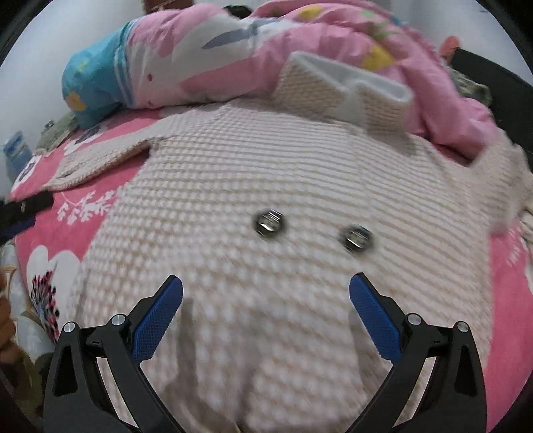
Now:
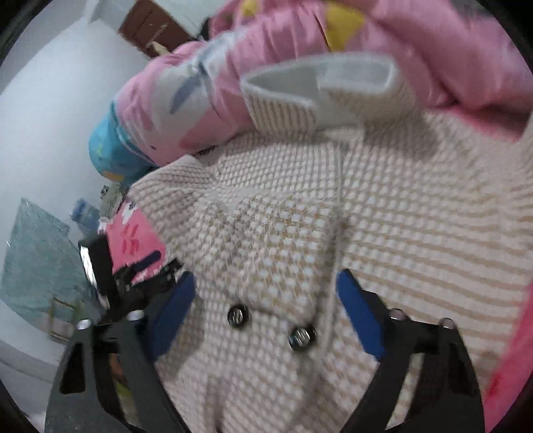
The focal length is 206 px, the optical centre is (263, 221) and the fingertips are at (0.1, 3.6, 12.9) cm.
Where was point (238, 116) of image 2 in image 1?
[265, 77]
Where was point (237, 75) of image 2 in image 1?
[285, 48]
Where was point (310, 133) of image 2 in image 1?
[323, 115]
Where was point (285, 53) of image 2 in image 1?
[331, 53]
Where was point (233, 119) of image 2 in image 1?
[261, 77]
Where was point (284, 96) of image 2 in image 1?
[326, 77]
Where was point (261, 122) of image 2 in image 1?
[285, 90]
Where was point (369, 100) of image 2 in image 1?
[389, 104]
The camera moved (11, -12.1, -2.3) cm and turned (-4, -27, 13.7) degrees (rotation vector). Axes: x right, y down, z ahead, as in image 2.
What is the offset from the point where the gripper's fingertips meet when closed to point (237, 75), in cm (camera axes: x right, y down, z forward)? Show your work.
Match in image 1: (285, 48)
Lens distortion: large, but it has little effect on this depth
Corrected for the turn = (285, 48) rotated by (4, 27, -13.7) degrees = (344, -17)
Shift in x = 344 - 237 = 107 px
Pixels from centre = 344 - 263 = 81 px
Depth = (focal length × move right - pixels from centre × move ahead) / shift = (206 × 11 - 81 × (-2.3)) / 107 = (2266 - (-186.3)) / 107 = 2452.3 / 107 = 22.9 cm
Right of the camera ≈ -3.6 cm
Down from the camera ≈ -20.0 cm
From the fingertips = (right, down, depth) - fingertips = (-3.6, -20.0, 22.9) - (0.1, 3.6, 12.9) = (-3.7, -23.6, 10.0) cm
Would closing now pinch that exact spot? no
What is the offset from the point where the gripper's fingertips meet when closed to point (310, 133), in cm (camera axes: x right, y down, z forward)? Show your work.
Match in image 1: (323, 115)
Lens distortion: large, but it has little effect on this depth
Corrected for the turn = (323, 115) rotated by (4, 27, -13.7) degrees = (419, 34)
Shift in x = 419 - 310 = 109 px
Pixels from centre = 419 - 263 = 156 px
Depth = (focal length × move right - pixels from centre × move ahead) / shift = (206 × 11 - 156 × (-2.3)) / 109 = (2266 - (-358.8)) / 109 = 2624.8 / 109 = 24.1 cm
Right of the camera ≈ 6.1 cm
Down from the camera ≈ -11.2 cm
From the fingertips = (right, down, depth) - fingertips = (6.1, -11.2, 24.1) - (0.1, 3.6, 12.9) = (6.0, -14.8, 11.2) cm
Would closing now pinch that exact spot? no
